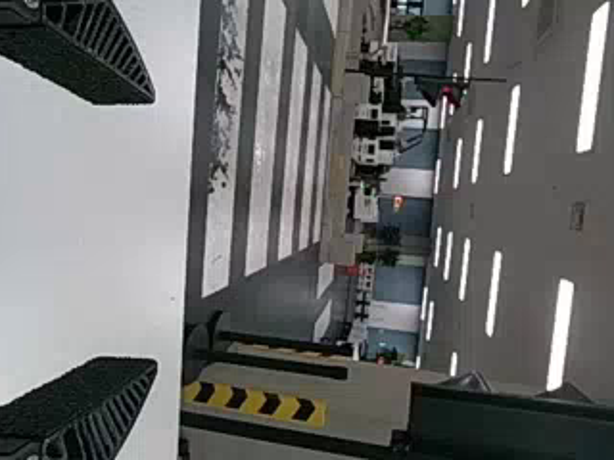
**Looking at this photo, is the spot at pixel (x=265, y=46) or the spot at pixel (x=511, y=365) farther from where the picture was taken?**
spot at pixel (x=511, y=365)

**Tell me if the spot at pixel (x=252, y=234) is farther away than the spot at pixel (x=208, y=418). Yes or no?**
yes

**How far away does the spot at pixel (x=609, y=152) sit from the point where this was shot (feet)?**
10.5

